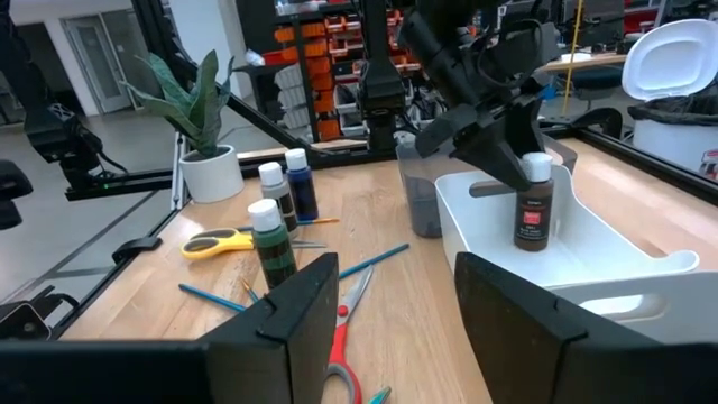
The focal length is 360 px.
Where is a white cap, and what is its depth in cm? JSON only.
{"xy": [263, 209], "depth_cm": 33.4}
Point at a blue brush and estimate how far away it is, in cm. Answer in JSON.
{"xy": [402, 247], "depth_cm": 42.0}
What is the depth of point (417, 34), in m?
0.34
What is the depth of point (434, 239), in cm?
43.0
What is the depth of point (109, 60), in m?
4.89
